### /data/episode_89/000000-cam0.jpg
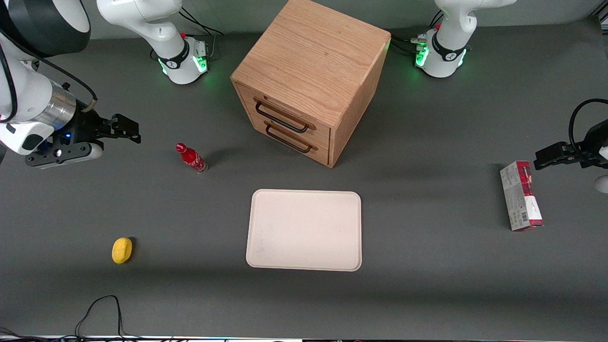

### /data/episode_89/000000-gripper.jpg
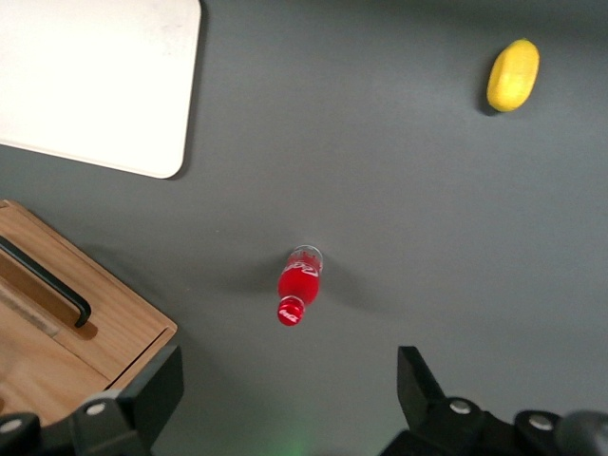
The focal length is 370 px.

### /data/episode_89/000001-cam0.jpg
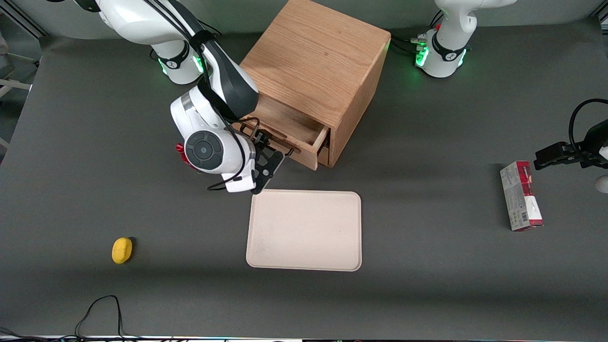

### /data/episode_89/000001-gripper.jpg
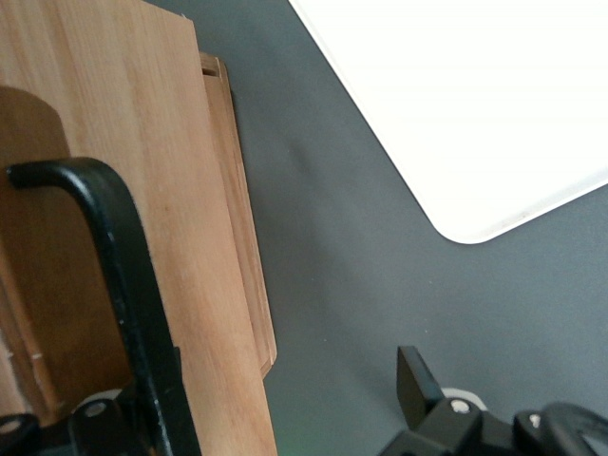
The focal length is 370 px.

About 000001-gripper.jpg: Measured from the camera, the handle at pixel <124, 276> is 10.1 cm away.
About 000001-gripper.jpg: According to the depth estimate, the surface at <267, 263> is 42.2 cm from the camera.
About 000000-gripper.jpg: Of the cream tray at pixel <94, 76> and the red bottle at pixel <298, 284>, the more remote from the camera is the cream tray.
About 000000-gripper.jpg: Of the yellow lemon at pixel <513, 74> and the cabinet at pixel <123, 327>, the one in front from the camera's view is the yellow lemon.
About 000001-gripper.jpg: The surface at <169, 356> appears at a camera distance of 11.4 cm.
